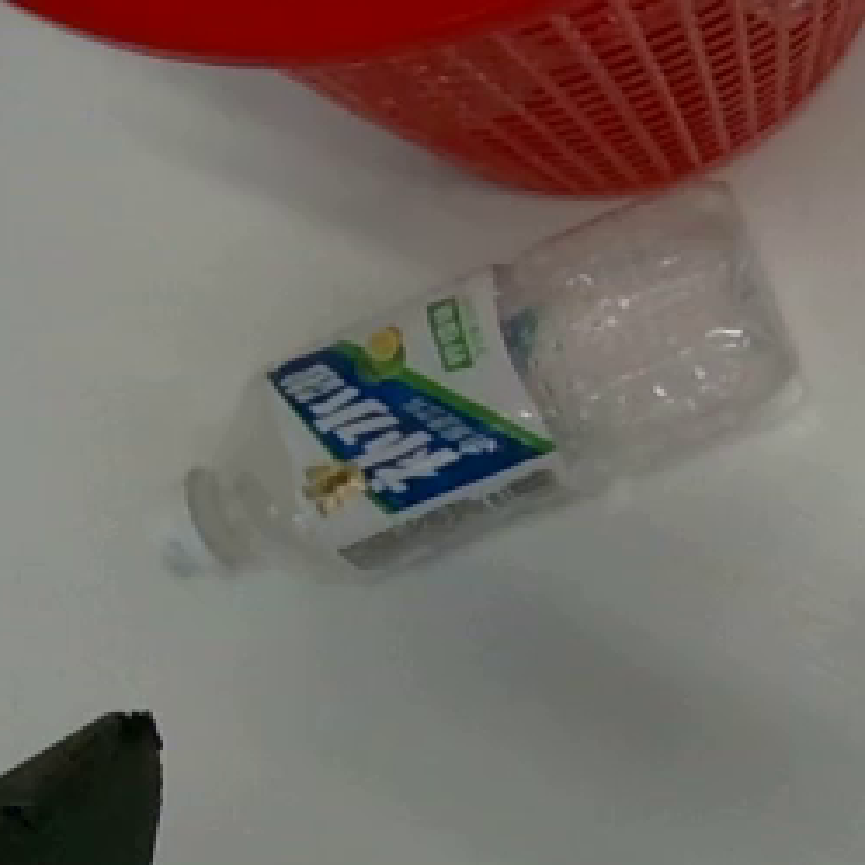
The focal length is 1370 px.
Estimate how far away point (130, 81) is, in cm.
47.0
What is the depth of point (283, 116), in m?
0.454
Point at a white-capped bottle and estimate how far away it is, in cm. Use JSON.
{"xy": [613, 352], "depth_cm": 36.0}
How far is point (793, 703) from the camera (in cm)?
40.3
